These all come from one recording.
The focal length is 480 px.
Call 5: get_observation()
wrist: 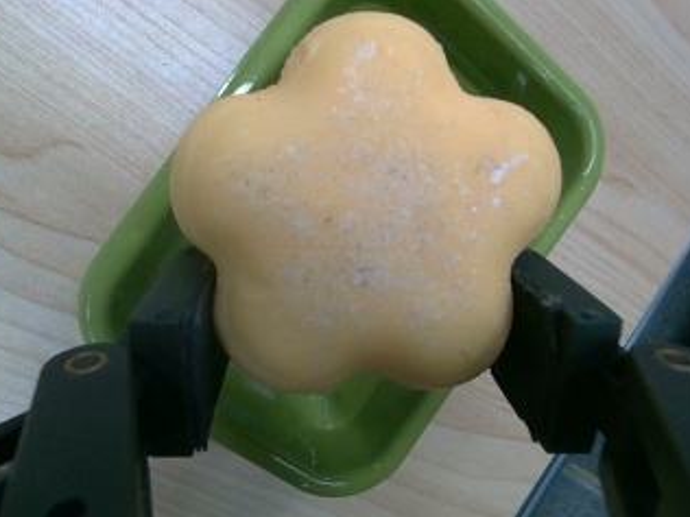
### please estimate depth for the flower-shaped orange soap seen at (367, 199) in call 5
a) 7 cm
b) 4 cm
a)

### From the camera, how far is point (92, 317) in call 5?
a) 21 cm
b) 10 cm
b)

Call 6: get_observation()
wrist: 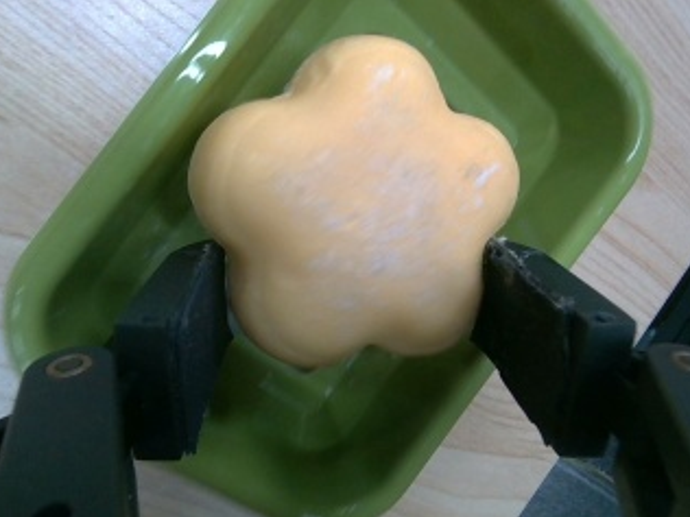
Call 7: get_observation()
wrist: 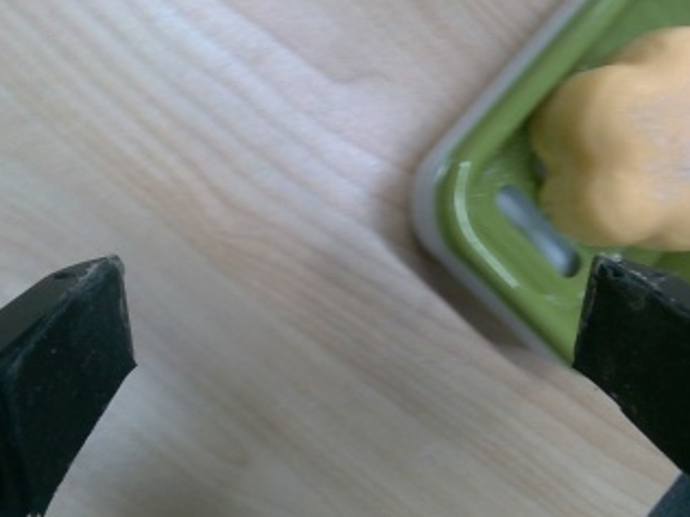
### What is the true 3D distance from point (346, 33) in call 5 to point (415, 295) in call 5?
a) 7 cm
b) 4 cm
b)

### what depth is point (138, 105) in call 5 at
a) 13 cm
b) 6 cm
a)

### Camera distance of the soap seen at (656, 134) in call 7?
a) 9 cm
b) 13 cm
b)

